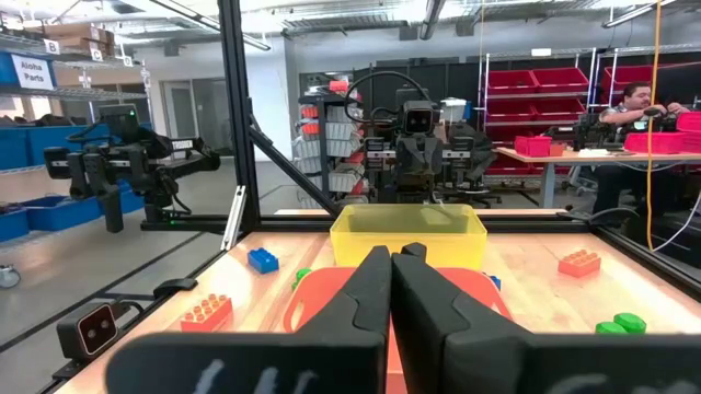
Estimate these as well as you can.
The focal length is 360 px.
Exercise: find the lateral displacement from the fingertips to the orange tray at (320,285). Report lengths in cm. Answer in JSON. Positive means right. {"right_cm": -4.6}
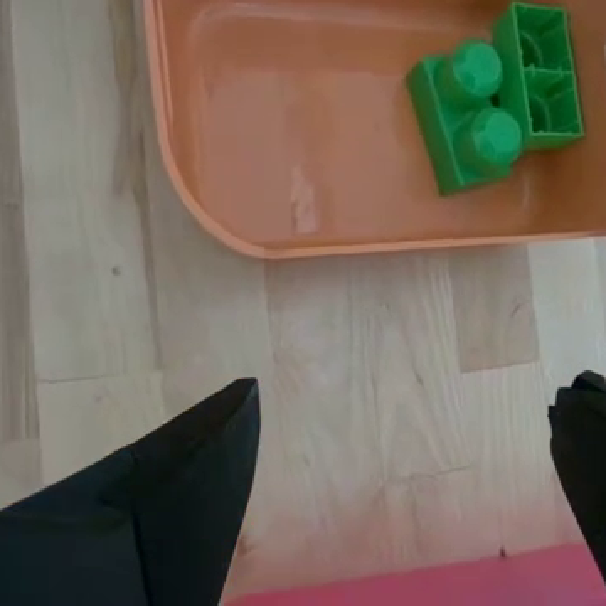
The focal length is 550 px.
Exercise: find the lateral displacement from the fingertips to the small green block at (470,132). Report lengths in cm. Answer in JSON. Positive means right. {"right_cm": 4.4}
